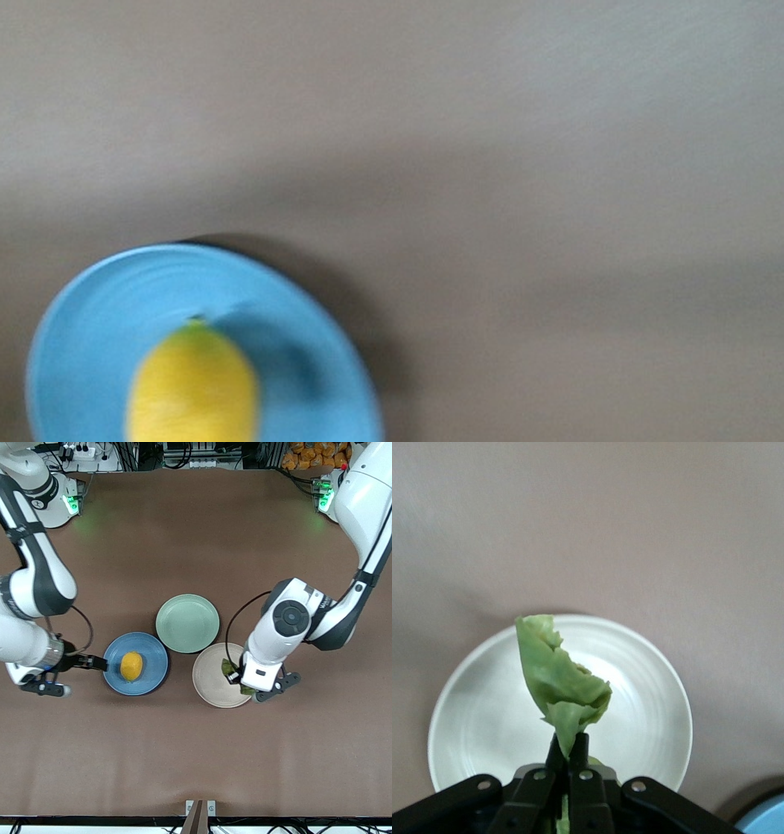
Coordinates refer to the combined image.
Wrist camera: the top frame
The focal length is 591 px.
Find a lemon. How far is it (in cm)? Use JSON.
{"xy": [194, 412], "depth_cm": 26.9}
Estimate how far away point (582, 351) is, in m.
0.277
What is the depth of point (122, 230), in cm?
32.3
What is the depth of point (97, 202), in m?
0.323
